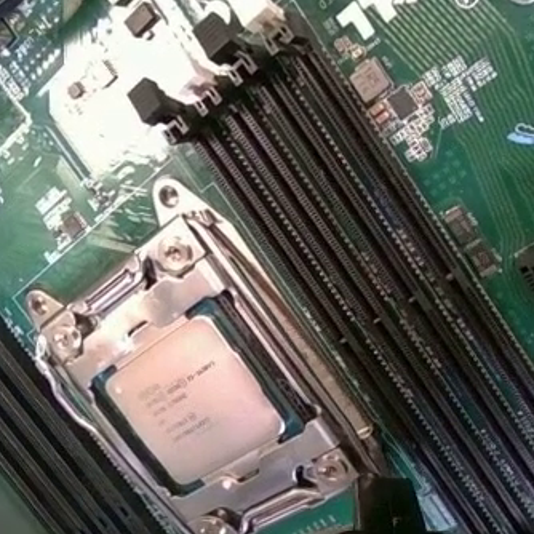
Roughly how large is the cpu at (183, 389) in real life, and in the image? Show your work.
True size ≈ 3.9 cm
Edge pixels: (149, 344), (235, 459)
Apparent size = √((235 − 149)² + (459 − 344)²) = 144 px
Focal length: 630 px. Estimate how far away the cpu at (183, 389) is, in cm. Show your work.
Distance from the camera = focal length × true size / apparent size = 630 × 3.9 / 144 = 17.1 cm
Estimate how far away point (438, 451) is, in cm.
15.9
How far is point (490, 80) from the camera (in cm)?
13.1
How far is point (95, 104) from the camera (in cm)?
15.7
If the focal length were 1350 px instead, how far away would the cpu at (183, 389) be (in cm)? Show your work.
Distance from the camera = focal length × true size / apparent size = 1350 × 3.9 / 144 = 36.6 cm
